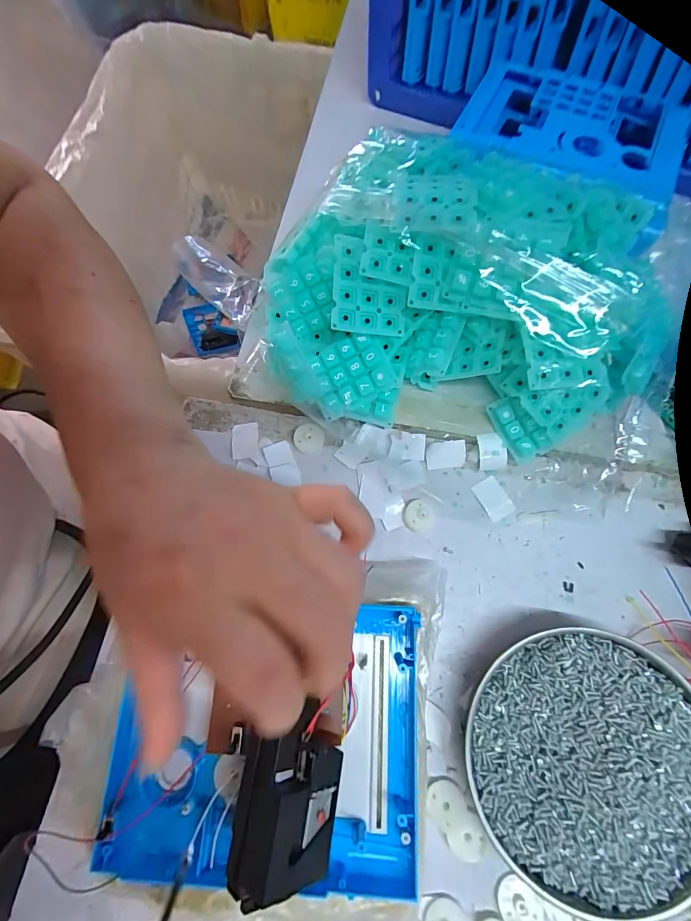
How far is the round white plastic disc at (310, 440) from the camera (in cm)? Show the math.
Opposite edges: (292, 438), (325, 438)
Real size: about 2.5 cm
Size in pixels = 325 - 292 = 33 px
Focal length: about 380 px
Depth = focal length * real size / size in pixels = 380 * 2.5 / 33 = 28.8 cm
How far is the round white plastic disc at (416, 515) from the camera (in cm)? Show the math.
Opposite edges: (418, 498), (418, 532)
Real size: about 2.4 cm
Size in pixels = 532 - 498 = 34 px
Depth = focal length * real size / size in pixels = 380 * 2.4 / 34 = 26.8 cm
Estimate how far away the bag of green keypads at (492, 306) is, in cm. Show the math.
Opposite edges: (262, 298), (666, 298)
Real size: about 29.0 cm
Size in pixels = 666 - 262 = 404 px
Depth = focal length * real size / size in pixels = 380 * 29.0 / 404 = 27.3 cm
